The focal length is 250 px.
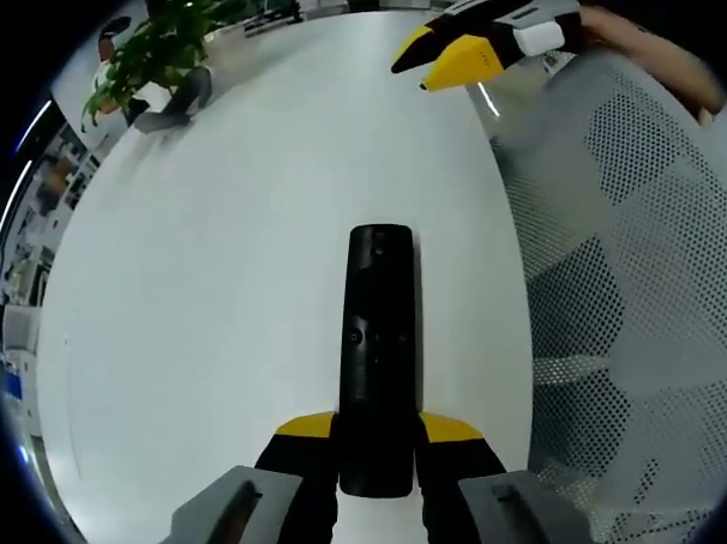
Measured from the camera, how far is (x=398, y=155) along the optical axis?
0.198 m

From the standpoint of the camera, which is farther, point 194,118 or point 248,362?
point 194,118

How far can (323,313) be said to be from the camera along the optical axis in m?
0.151

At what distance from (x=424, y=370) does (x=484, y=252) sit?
85 mm

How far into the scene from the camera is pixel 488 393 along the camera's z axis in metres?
0.119

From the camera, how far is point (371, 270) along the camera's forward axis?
5.14 inches

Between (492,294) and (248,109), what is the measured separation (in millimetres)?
373

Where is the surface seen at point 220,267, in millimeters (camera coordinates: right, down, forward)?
(-111, -5, 174)

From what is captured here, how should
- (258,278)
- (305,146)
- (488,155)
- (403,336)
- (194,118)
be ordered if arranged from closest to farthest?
(403,336) → (258,278) → (488,155) → (305,146) → (194,118)

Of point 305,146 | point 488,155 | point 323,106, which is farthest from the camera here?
point 323,106

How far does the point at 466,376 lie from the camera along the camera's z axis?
125 mm

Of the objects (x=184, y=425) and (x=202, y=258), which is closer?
(x=184, y=425)

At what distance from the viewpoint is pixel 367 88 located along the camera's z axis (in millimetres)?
260

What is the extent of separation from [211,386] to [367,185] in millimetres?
186

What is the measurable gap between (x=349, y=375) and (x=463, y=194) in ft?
0.484

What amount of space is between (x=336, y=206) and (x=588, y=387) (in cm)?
22.0

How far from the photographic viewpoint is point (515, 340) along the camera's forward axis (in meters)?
0.129

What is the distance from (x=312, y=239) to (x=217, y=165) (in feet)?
0.556

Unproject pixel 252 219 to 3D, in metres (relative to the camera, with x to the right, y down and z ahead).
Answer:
(-0.090, -0.043, 0.188)

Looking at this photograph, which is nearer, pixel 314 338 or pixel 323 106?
pixel 314 338

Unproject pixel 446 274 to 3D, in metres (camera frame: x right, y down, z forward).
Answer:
(0.051, 0.002, 0.150)

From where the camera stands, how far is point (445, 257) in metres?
0.155

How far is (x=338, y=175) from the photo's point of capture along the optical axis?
195mm
